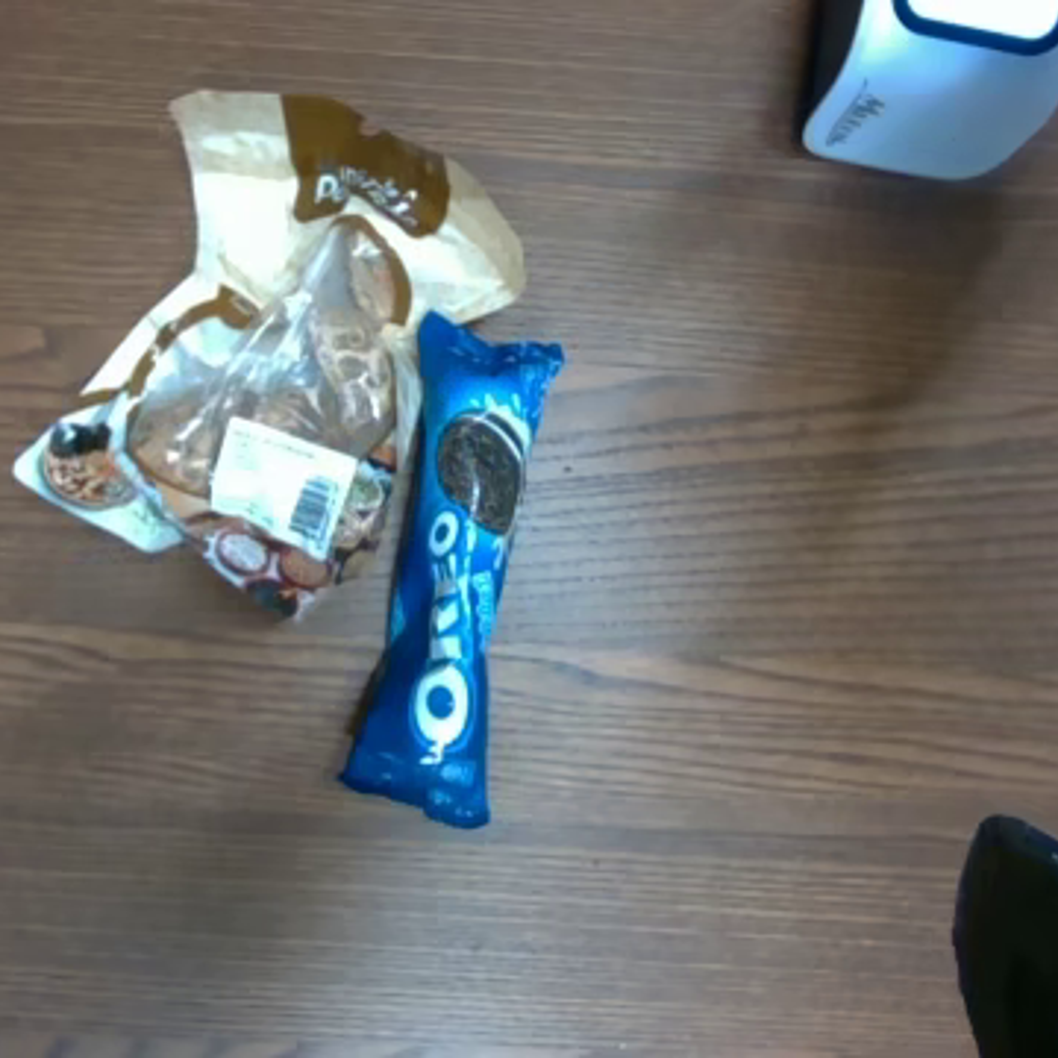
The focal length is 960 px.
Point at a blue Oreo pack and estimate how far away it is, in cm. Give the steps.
Position in the image: (421, 747)
Edges: (414, 804), (495, 347)
Size in pixels = √((495 − 414)² + (804 − 347)²) = 464 px
Real size ≈ 18.0 cm
Distance from the camera = focal length × real size / size in pixels = 960 × 18.0 / 464 = 37.2 cm
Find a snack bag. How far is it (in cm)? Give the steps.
Position in the image: (224, 451)
Edges: (190, 545), (375, 132)
Size in pixels = √((375 − 190)² + (545 − 132)²) = 453 px
Real size ≈ 17.1 cm
Distance from the camera = focal length × real size / size in pixels = 960 × 17.1 / 453 = 36.2 cm
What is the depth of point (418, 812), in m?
0.40
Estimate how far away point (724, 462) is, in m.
0.41
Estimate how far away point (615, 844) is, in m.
0.40
